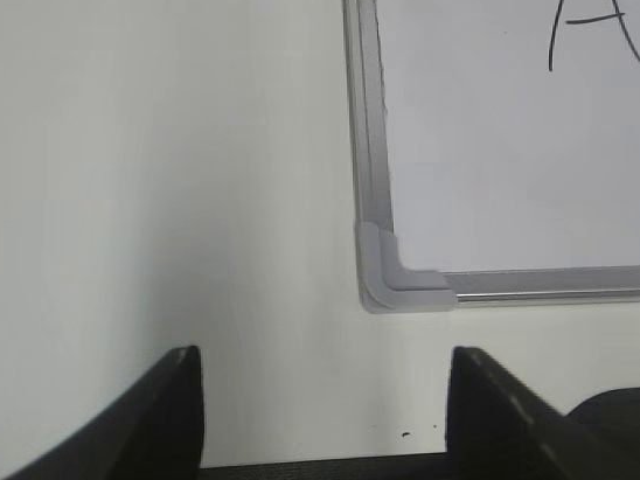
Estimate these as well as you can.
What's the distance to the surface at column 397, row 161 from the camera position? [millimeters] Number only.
330
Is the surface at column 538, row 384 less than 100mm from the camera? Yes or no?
no
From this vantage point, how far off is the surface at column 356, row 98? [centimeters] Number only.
34
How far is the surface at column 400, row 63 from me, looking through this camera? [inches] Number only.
14
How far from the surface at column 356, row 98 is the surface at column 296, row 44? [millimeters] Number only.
54
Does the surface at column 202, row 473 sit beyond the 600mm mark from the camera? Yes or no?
no
